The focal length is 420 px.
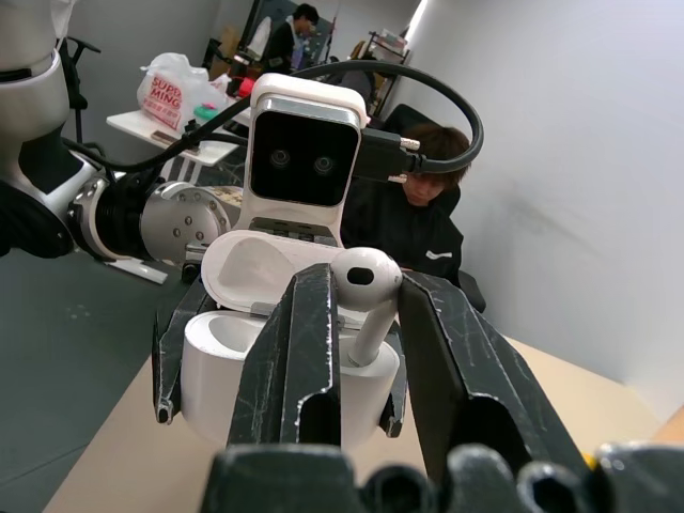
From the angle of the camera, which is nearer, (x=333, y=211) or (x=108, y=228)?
(x=333, y=211)

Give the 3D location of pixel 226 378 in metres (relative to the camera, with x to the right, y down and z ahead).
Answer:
(-0.025, 0.028, 0.095)

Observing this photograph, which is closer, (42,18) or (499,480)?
(499,480)

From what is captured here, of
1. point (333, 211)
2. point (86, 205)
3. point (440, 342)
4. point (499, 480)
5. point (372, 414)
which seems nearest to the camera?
point (499, 480)

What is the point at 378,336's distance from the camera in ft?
0.339

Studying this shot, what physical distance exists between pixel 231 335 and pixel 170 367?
0.058ft

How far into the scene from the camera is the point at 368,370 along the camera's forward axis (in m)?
0.105

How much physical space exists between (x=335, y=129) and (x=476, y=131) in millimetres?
95

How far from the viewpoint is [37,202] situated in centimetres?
25.5

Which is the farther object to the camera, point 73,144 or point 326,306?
point 73,144

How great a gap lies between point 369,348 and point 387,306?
0.043 ft

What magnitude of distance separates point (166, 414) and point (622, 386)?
2.956 ft

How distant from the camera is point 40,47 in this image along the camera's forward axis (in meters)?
0.205

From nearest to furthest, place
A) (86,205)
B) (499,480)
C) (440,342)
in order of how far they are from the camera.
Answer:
(499,480) → (440,342) → (86,205)

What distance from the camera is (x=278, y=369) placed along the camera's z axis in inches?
2.45

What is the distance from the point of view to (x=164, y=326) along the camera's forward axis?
0.384 feet

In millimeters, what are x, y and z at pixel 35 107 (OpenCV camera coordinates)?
(-159, -78, 220)

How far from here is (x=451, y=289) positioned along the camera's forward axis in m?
0.079

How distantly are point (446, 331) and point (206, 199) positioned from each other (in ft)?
0.704

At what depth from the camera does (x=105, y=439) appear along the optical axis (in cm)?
26.1

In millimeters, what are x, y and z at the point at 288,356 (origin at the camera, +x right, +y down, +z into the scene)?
(-7, 15, 63)

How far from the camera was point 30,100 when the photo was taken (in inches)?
8.46

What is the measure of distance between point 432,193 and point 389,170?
96.8cm
